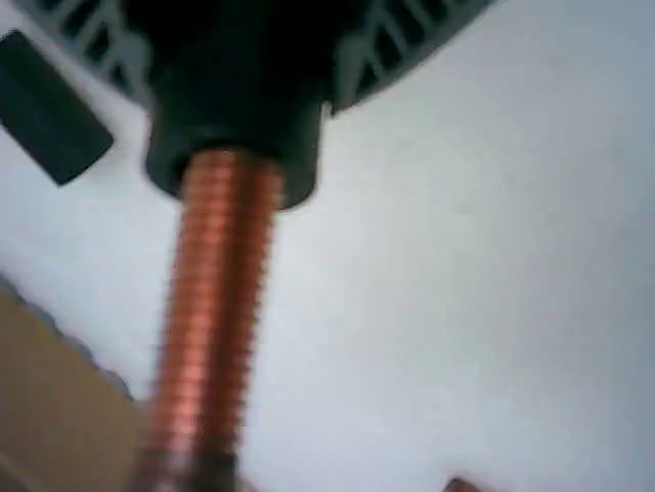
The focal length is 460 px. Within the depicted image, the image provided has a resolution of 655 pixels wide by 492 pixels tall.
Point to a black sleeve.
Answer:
(237,114)

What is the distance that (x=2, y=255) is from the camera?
25.2cm

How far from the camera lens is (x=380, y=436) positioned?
235 millimetres

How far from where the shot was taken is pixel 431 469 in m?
0.234

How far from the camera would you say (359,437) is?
235 mm

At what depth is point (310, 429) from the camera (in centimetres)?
23.7
